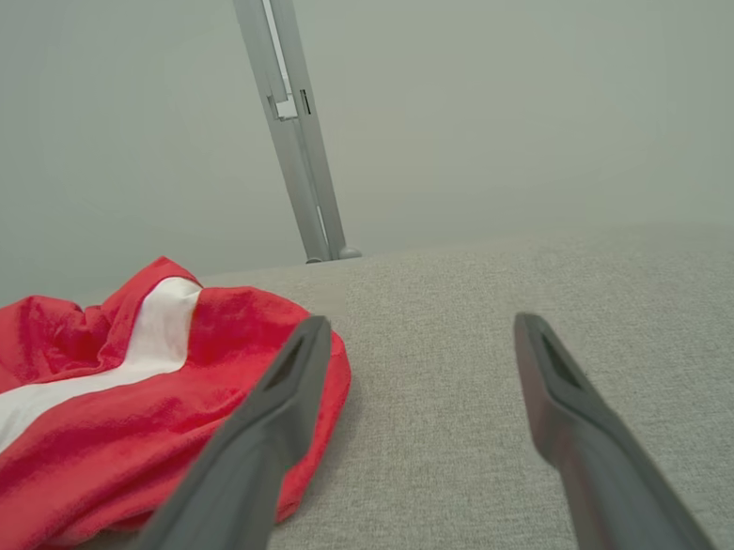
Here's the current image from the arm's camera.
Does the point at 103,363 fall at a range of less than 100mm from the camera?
no
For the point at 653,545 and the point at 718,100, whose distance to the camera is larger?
the point at 718,100
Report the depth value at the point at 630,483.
about 63mm
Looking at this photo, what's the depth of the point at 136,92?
about 676mm
